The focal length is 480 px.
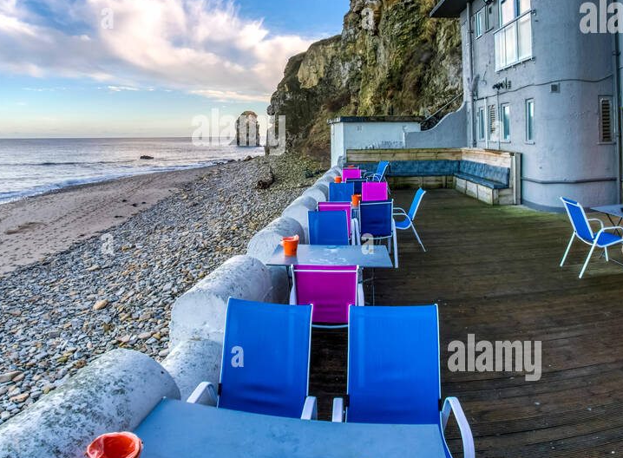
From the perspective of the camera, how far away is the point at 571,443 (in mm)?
3631

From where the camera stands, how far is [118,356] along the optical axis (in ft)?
7.98

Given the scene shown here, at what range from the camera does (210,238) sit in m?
11.8

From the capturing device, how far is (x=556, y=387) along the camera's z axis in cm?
434

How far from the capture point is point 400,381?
3.02 meters

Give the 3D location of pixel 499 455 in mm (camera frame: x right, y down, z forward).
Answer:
(1150, 1414, 3471)

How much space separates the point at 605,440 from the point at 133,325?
5.49 metres

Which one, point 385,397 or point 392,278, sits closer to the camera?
point 385,397

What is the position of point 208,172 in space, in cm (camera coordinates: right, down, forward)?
(-959, -529, 4261)

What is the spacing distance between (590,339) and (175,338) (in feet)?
13.0

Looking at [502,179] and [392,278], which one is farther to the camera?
[502,179]

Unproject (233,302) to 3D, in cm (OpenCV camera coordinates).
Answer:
(-51, 45, 307)

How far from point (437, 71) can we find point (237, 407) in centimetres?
2418

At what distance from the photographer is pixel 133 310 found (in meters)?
7.45

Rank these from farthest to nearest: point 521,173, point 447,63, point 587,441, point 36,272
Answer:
point 447,63 > point 521,173 > point 36,272 > point 587,441

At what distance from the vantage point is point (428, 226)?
422 inches

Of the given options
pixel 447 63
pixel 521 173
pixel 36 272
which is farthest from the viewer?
pixel 447 63

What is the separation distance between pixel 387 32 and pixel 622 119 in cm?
1858

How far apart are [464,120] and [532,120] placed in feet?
17.1

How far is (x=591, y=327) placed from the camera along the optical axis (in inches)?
216

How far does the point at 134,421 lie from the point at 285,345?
3.61ft

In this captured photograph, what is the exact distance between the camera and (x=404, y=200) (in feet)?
48.0

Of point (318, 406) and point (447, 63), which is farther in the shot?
point (447, 63)
